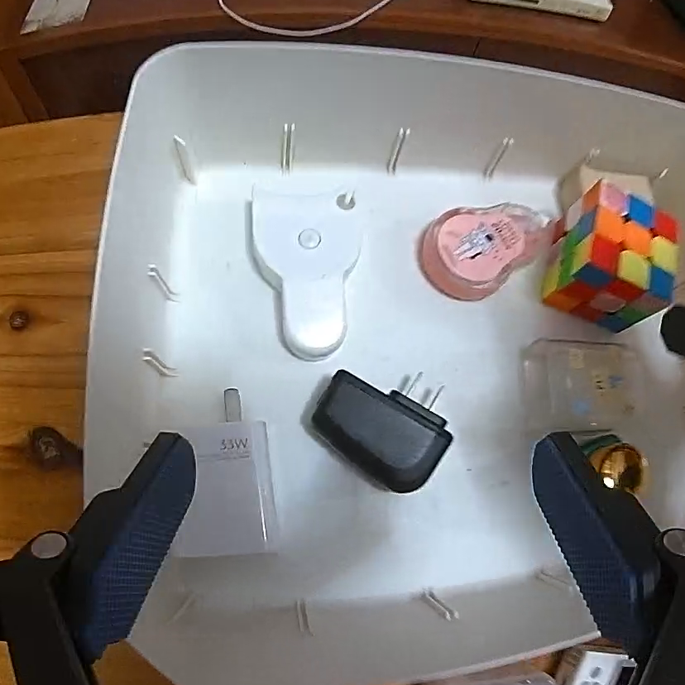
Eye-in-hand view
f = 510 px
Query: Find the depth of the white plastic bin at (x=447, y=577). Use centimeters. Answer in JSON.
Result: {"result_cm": 20.8}
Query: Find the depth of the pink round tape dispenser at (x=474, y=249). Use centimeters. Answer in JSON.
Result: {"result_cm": 24.8}
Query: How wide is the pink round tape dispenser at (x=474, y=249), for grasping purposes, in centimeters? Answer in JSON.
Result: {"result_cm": 4.6}
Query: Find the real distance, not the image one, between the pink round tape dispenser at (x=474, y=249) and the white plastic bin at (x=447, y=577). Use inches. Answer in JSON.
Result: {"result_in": 6.3}
